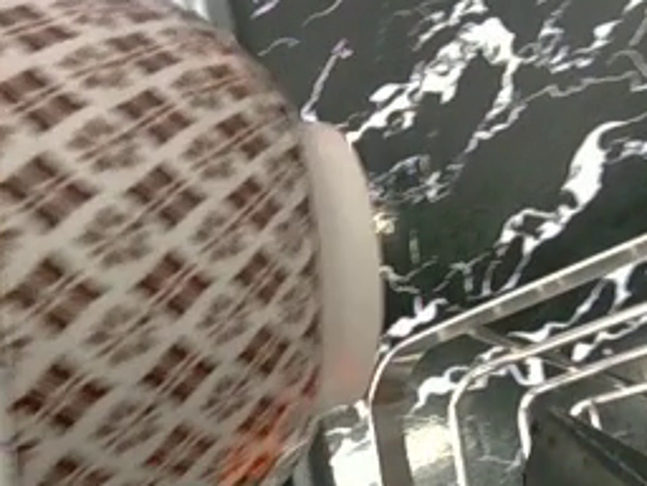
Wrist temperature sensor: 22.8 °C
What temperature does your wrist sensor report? 22.8 °C
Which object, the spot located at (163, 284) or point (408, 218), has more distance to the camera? Point (408, 218)
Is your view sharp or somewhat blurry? The view is somewhat blurry, with soft detail on the patterned object.
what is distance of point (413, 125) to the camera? 47.8 cm
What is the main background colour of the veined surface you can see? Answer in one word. Black
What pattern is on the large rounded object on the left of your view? It has a repeating diamond lattice pattern with dark brown diamonds and small flower-like motifs.
